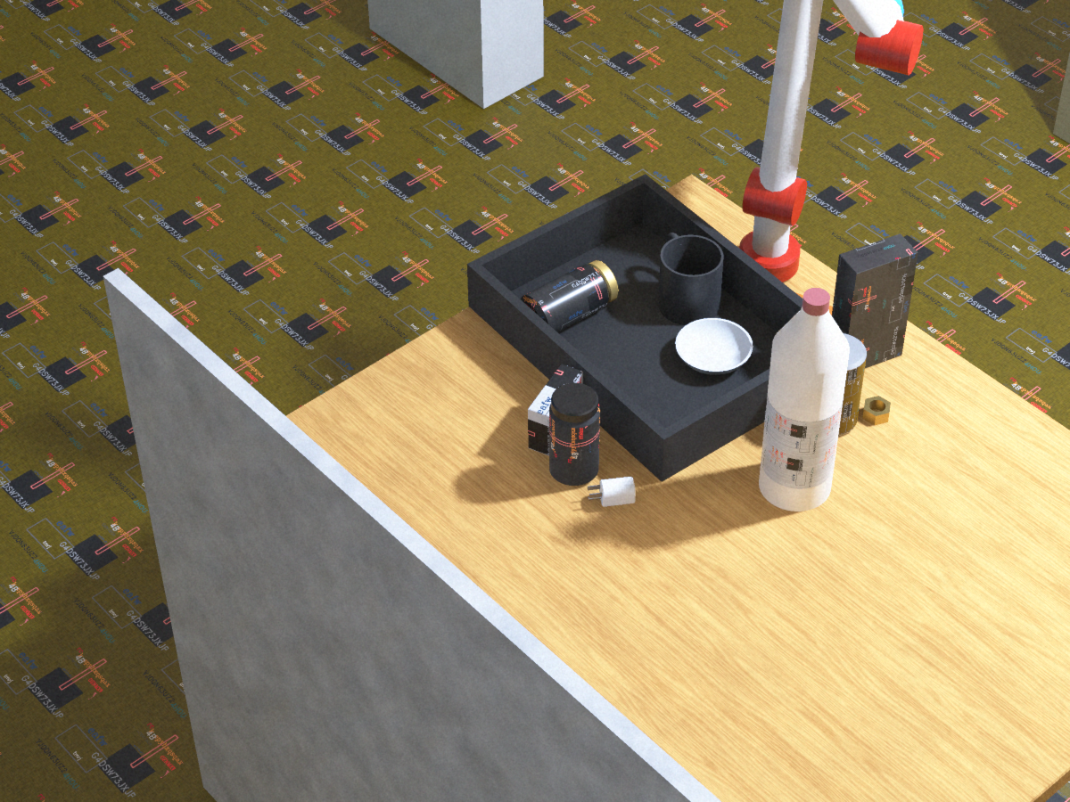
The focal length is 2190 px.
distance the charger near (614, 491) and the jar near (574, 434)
0.09 m
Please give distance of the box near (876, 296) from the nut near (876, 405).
0.14 m
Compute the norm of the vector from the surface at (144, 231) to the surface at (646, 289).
1.36 m
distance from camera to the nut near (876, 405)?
2.76 m
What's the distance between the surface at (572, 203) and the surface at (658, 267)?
1.09 m
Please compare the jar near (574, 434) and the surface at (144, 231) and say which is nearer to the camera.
the jar near (574, 434)
